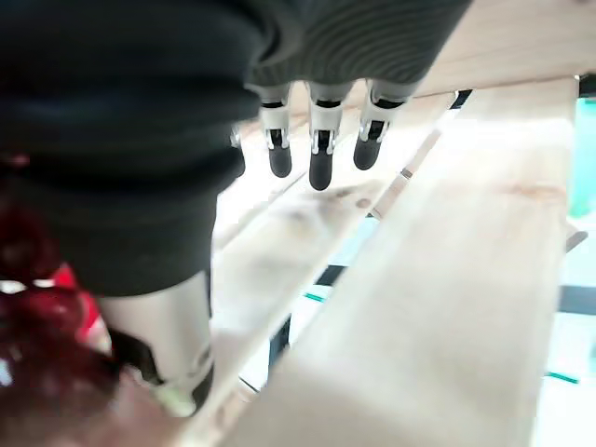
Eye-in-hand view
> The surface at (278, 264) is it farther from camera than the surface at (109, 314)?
Yes.
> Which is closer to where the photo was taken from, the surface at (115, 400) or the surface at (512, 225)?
surface at (115, 400)
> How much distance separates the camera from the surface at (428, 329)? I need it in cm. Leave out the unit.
9.6
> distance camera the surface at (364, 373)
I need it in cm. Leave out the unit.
9.1
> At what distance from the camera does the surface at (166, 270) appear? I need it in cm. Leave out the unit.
6.0
